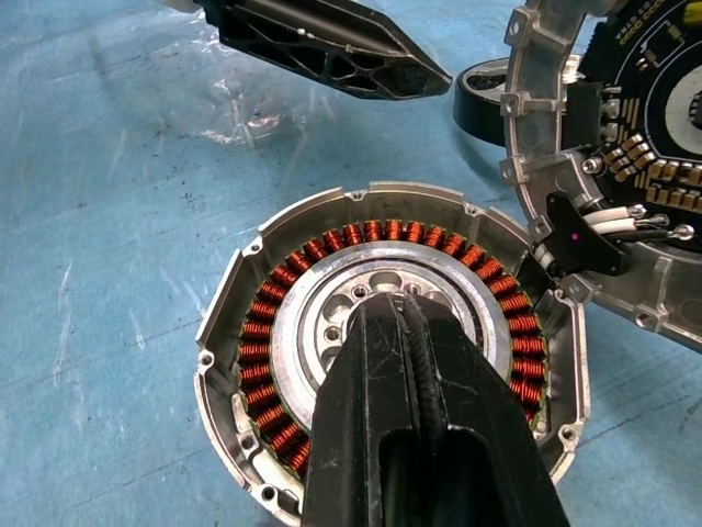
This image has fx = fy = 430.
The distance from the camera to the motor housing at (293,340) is 11.3 centimeters.
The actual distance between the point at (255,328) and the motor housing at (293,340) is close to 1.2 centimeters.
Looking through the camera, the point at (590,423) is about 12.2 centimeters away.
